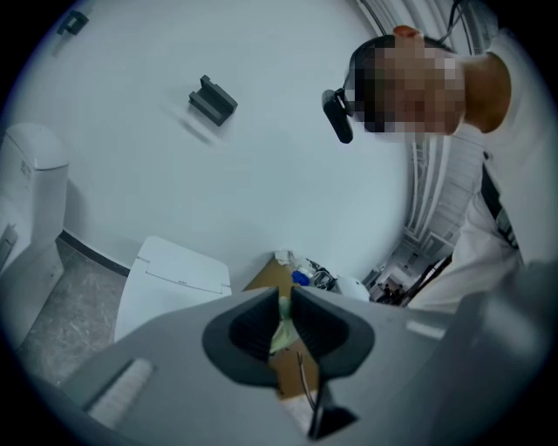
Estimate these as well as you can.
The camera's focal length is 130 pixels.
**Question:** At what distance from the camera does the spot at x=363, y=217 appear?
**Answer:** 129.2 cm

**Question:** which is nearer, the spot at x=199, y=257 or the spot at x=291, y=165
**Answer:** the spot at x=199, y=257

**Question:** Depth of the spot at x=320, y=281 from the viewer?
**Answer:** 75.6 cm

**Question:** Order the spot at x=166, y=293 and the spot at x=364, y=296 by distance to the camera: which is closest?
**Answer:** the spot at x=166, y=293

**Question:** The spot at x=176, y=125 is how far from the camera?
**Answer:** 36.4 cm

**Question:** Now find how far the spot at x=363, y=217 is from the spot at x=364, y=296.
**Answer:** 90.2 cm

